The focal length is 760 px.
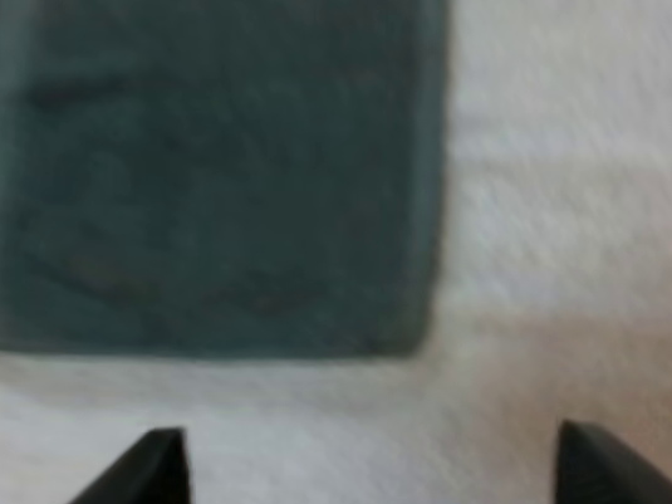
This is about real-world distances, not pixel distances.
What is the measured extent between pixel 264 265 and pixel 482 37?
14.5 centimetres

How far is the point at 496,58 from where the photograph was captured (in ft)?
1.149

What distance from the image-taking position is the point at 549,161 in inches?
13.41

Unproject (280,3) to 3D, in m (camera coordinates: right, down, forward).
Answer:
(-0.026, -0.118, 0.367)

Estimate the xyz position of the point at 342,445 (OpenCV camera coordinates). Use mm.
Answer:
(3, 86, 341)

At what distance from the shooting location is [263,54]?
0.366 metres

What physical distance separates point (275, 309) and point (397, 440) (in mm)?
81

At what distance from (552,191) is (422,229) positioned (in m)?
0.058

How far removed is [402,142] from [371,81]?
3.2 cm

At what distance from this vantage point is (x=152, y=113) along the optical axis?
373 mm

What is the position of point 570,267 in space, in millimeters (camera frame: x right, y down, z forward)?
(102, 7, 334)

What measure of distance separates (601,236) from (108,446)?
0.801 feet

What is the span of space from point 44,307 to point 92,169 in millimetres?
72

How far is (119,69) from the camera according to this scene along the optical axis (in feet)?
1.247

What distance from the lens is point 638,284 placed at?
328 millimetres

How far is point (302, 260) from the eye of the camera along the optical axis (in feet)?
1.158

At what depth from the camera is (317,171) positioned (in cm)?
35.5

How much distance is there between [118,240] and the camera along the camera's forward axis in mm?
371
